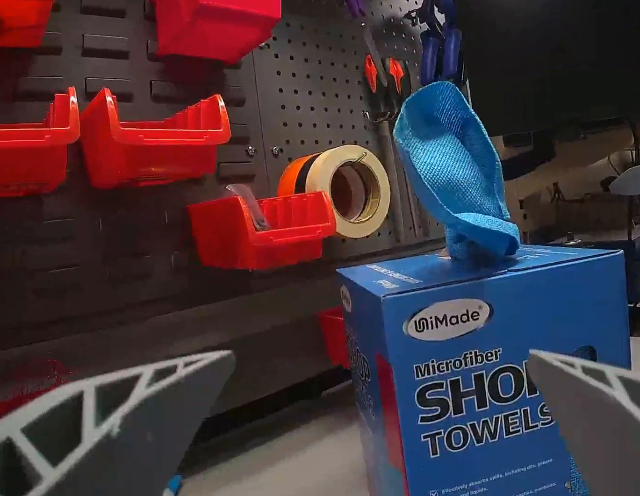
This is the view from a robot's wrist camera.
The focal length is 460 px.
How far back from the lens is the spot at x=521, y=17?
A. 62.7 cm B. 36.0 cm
A
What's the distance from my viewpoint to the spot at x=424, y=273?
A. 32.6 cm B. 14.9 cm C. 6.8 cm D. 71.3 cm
A
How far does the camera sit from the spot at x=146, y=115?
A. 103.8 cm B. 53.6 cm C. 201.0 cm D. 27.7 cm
B
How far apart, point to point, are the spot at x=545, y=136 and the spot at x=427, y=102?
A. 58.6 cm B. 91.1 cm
A
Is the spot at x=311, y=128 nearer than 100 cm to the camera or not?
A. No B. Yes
B
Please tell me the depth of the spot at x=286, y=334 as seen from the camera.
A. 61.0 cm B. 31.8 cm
A
